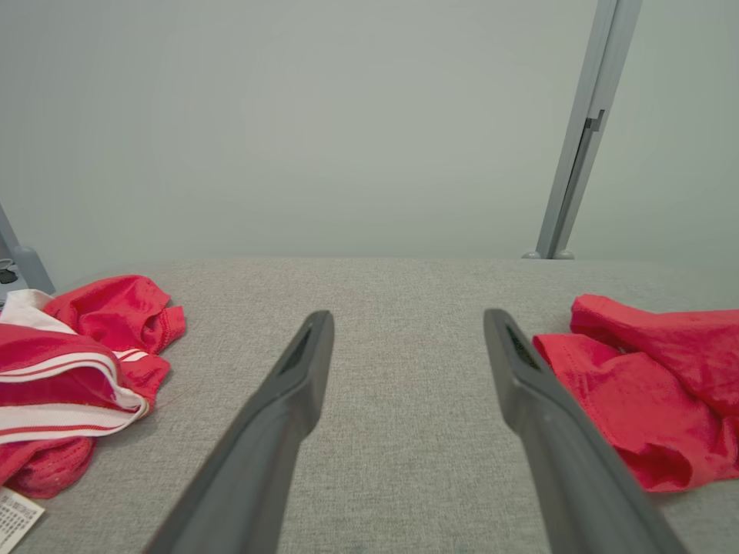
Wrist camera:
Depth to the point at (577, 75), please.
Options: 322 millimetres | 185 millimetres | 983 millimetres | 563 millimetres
563 millimetres
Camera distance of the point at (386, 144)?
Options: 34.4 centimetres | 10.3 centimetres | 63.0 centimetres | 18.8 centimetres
63.0 centimetres
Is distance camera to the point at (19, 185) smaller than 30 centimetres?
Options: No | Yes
No
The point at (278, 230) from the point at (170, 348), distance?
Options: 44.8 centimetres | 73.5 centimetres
44.8 centimetres
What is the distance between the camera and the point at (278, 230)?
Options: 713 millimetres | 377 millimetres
713 millimetres
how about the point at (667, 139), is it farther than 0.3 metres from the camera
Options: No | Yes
Yes
